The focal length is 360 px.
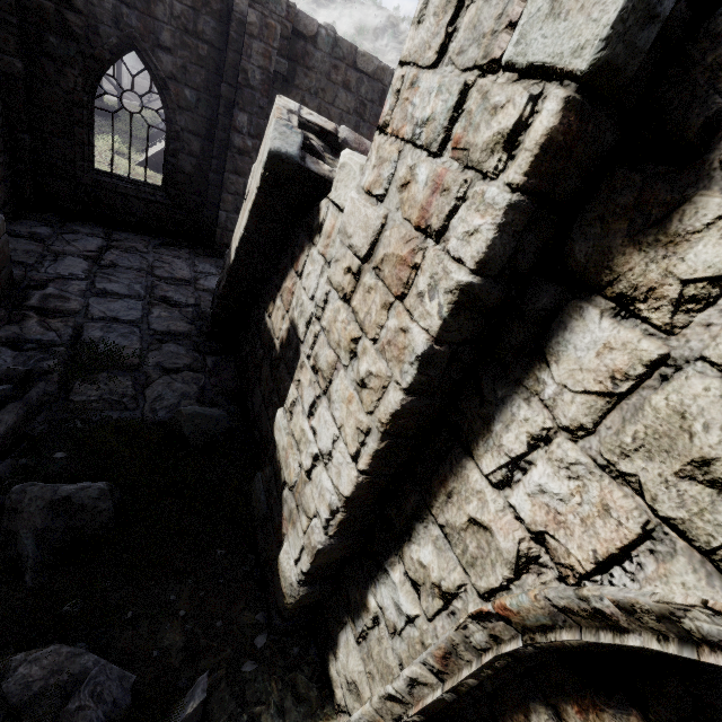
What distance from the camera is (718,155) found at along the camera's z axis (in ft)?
3.64

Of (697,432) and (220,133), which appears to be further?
(220,133)

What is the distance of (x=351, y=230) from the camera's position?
2.36 meters

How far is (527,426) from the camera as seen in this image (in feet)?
5.27

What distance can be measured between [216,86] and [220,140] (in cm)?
112

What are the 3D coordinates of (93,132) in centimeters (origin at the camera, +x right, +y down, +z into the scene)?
(-637, -543, 858)

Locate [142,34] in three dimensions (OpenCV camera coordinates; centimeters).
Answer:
(-468, -700, 774)

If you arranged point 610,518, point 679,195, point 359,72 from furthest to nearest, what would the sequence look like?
point 359,72 → point 610,518 → point 679,195

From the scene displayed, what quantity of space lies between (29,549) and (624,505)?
431 cm

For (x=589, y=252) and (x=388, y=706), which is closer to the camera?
(x=589, y=252)

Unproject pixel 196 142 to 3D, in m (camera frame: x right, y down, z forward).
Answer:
(-4.19, -5.57, 9.21)

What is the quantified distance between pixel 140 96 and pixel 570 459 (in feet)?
37.6

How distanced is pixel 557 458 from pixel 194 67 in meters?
11.0

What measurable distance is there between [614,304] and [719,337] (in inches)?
12.6

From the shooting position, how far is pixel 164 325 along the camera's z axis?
6.91 m

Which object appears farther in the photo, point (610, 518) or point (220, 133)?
point (220, 133)

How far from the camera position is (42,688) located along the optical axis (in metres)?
2.28

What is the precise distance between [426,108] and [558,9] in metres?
0.69

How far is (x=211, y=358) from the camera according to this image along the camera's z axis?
6645mm

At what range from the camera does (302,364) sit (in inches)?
118

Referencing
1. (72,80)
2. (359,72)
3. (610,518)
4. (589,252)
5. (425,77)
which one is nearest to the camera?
(610,518)

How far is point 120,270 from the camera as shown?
794 centimetres

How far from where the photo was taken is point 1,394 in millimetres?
4262
